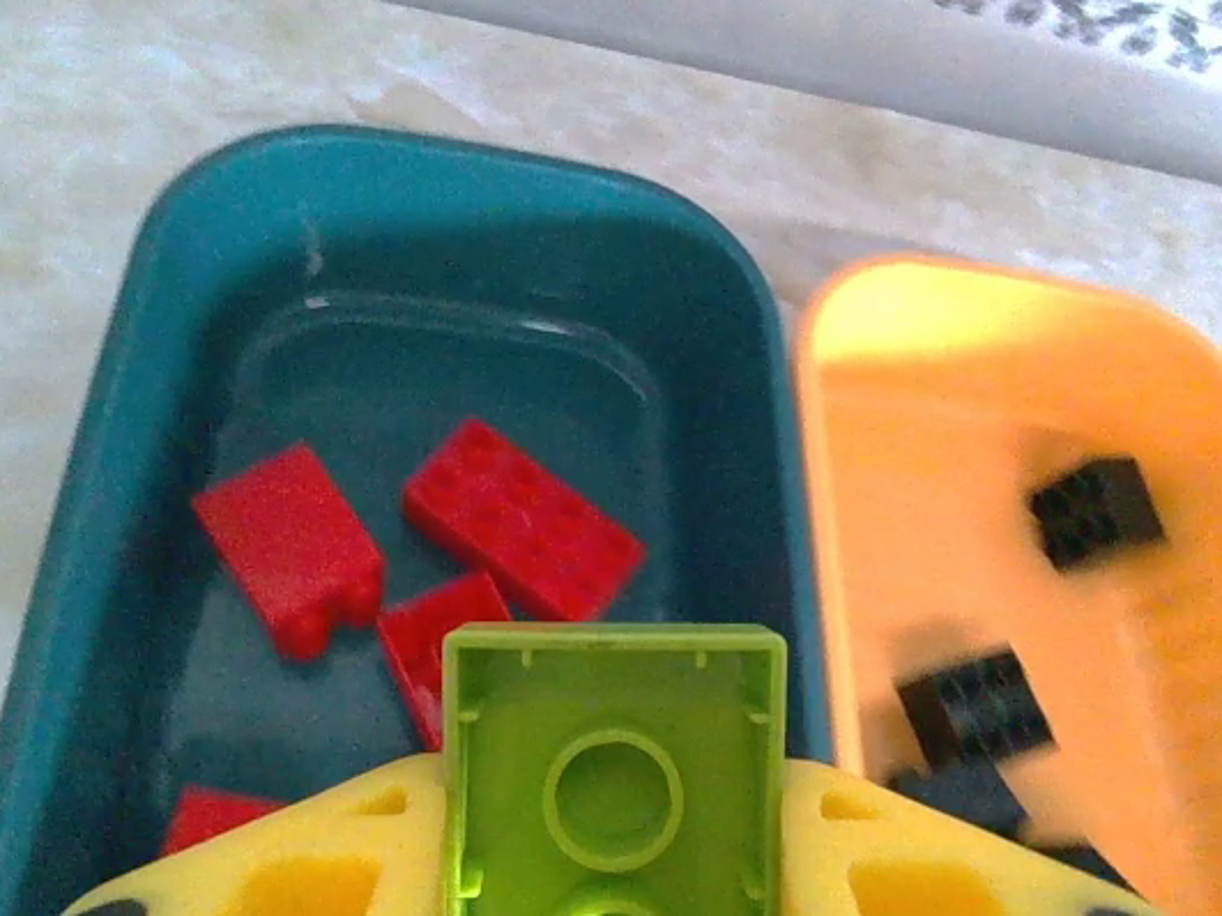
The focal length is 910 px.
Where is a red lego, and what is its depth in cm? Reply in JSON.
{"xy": [288, 537], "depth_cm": 22.2}
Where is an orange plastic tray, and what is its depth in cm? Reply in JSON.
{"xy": [1188, 668], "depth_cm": 29.1}
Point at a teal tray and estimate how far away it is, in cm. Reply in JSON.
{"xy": [346, 291], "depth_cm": 28.0}
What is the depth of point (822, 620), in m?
0.21
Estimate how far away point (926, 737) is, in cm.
26.8
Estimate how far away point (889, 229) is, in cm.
37.0
